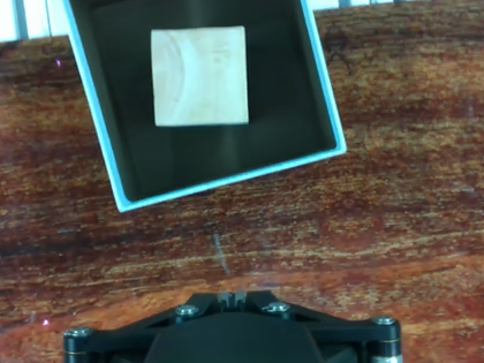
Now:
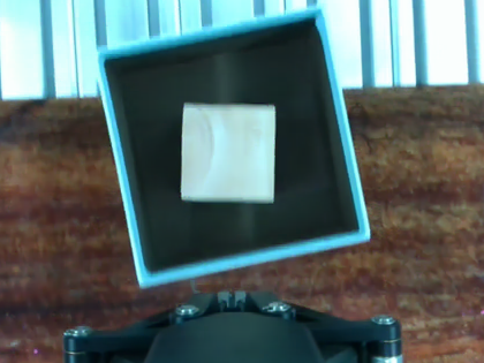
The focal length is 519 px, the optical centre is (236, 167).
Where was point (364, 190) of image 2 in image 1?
[342, 109]
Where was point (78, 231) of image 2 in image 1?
[62, 170]
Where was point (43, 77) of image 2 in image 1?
[14, 20]
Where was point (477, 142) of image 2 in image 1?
[459, 56]
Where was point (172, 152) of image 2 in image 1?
[148, 86]
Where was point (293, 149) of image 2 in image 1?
[270, 75]
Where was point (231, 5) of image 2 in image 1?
out of view
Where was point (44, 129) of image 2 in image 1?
[19, 71]
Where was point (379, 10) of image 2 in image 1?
out of view
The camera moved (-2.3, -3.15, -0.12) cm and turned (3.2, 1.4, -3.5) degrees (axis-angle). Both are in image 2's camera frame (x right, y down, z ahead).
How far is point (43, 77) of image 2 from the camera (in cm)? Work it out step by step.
Same point in image 1: (14, 20)
Lens distortion: small
Without the rotation = (14, 20) rotated by (-3.2, -1.4, 3.5) degrees = (11, 36)
Shift in y = 36 - 77 = -41 px
Pixels from centre = 36 - 167 = -131 px
Depth = (focal length · move down - pixels from centre · move ahead) / shift = (519 · (-3.15) - (-131) · (-0.12)) / (-41) = (-1634.85 - 15.72) / (-41) = -1650.57 / (-41) = 40.3 cm
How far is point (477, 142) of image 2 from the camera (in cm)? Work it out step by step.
Same point in image 1: (459, 56)
Lens distortion: small
Without the rotation = (459, 56) rotated by (-3.2, -1.4, 3.5) degrees = (447, 100)
Shift in y = 100 - 142 = -42 px
Pixels from centre = 100 - 167 = -67 px
Depth = (focal length · move down - pixels from centre · move ahead) / shift = (519 · (-3.15) - (-67) · (-0.12)) / (-42) = (-1634.85 - 8.04) / (-42) = -1642.89 / (-42) = 39.1 cm
